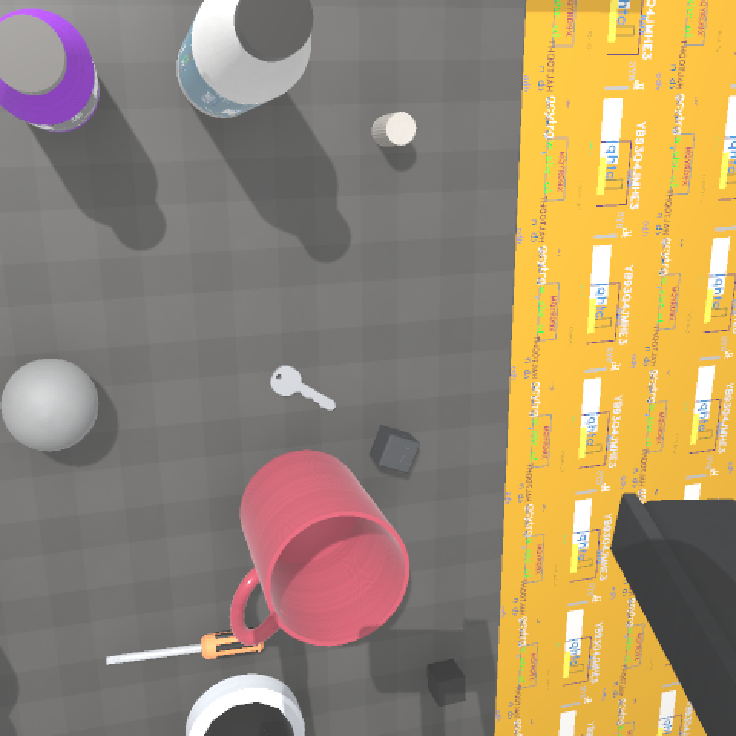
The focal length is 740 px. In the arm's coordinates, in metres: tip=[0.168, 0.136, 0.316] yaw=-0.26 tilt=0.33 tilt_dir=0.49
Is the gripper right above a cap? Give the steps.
Cap: at (393, 129)
Spot straight below the gripper: (150, 245)
Offset right in the picture ≈ 0.152 m
Offset up in the picture ≈ 0.066 m
Picture right, in the arm's axes = (cos(yaw), sin(yaw)) = (cos(-0.26), sin(-0.26)) = (0.966, -0.257)
Picture up, in the arm's axes = (-sin(yaw), cos(yaw)) = (0.257, 0.966)
Move = offset right × picture right + offset up × picture up = 0.152 × (0.966, -0.257) + 0.066 × (0.257, 0.966) = (0.164, 0.025) m
New position = tip + move = (0.168, 0.136) + (0.164, 0.025) = (0.332, 0.161) m
Length of the move = √(0.164² + 0.025²) = 0.166 m
Lined up (within 0.02 m)? 0.166 ≥ 0.02, so no
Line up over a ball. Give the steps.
Ball: at (49, 404)
Spot straight below the gripper: (150, 245)
Offset right in the picture ≈ -0.065 m
Offset up in the picture ≈ -0.082 m
Picture right, in the arm's axes = (cos(yaw), sin(yaw)) = (cos(-0.26), sin(-0.26)) = (0.966, -0.257)
Picture up, in the arm's axes = (-sin(yaw), cos(yaw)) = (0.257, 0.966)
Move = offset right × picture right + offset up × picture up = -0.065 × (0.966, -0.257) + (-0.082) × (0.257, 0.966) = (-0.084, -0.063) m
New position = tip + move = (0.168, 0.136) + (-0.084, -0.063) = (0.084, 0.073) m
Length of the move = √((-0.084)² + (-0.063)²) = 0.105 m
Lined up before moving (within 0.02 m)? 0.105 ≥ 0.02, so no
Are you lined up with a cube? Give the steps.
Cube: at (394, 450)
Spot straight below the gripper: (150, 245)
Offset right in the picture ≈ 0.156 m
Offset up in the picture ≈ -0.148 m
Picture right, in the arm's axes = (cos(yaw), sin(yaw)) = (cos(-0.26), sin(-0.26)) = (0.966, -0.257)
Picture up, in the arm's axes = (-sin(yaw), cos(yaw)) = (0.257, 0.966)
Move = offset right × picture right + offset up × picture up = 0.156 × (0.966, -0.257) + (-0.148) × (0.257, 0.966) = (0.113, -0.183) m
New position = tip + move = (0.168, 0.136) + (0.113, -0.183) = (0.281, -0.047) m
Length of the move = √(0.113² + (-0.183)²) = 0.215 m
Lined up (within 0.02 m)? 0.215 ≥ 0.02, so no
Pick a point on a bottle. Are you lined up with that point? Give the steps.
Bottle: at (40, 69)
Spot straight below the gripper: (150, 245)
Offset right in the picture ≈ -0.042 m
Offset up in the picture ≈ 0.089 m
Picture right, in the arm's axes = (cos(yaw), sin(yaw)) = (cos(-0.26), sin(-0.26)) = (0.966, -0.257)
Picture up, in the arm's axes = (-sin(yaw), cos(yaw)) = (0.257, 0.966)
Move = offset right × picture right + offset up × picture up = -0.042 × (0.966, -0.257) + 0.089 × (0.257, 0.966) = (-0.018, 0.097) m
New position = tip + move = (0.168, 0.136) + (-0.018, 0.097) = (0.150, 0.233) m
Length of the move = √((-0.018)² + 0.097²) = 0.099 m
Lined up (within 0.02 m)? 0.099 ≥ 0.02, so no
